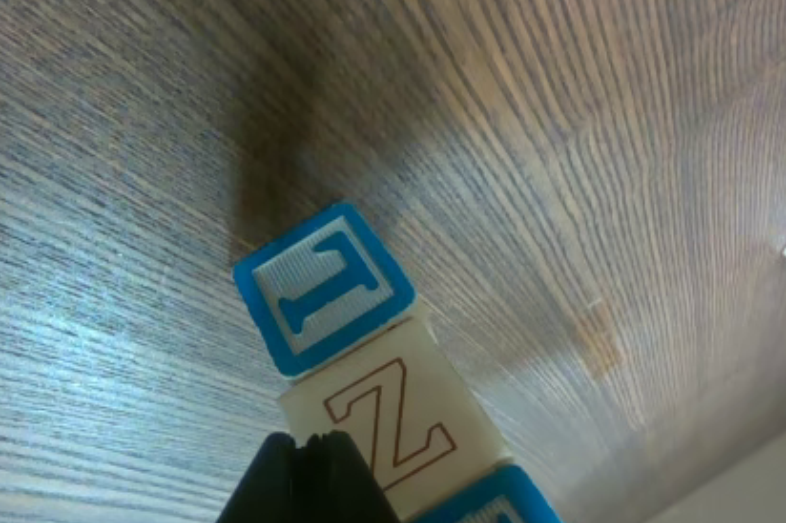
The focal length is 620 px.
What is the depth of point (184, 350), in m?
0.14
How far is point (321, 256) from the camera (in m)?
0.12
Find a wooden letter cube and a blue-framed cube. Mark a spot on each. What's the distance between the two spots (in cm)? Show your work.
Wooden letter cube: pixel (390, 396), depth ≈ 10.7 cm
Blue-framed cube: pixel (325, 289), depth ≈ 11.8 cm
Gap across the image ≈ 2.1 cm
Depth gap = 11.8 - 10.7 = 1.1 cm
Straight-line distance = √(gap across the image² + depth gap²) = √(2.1² + 1.1²) = 2.4 cm
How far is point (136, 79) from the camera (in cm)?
9.4
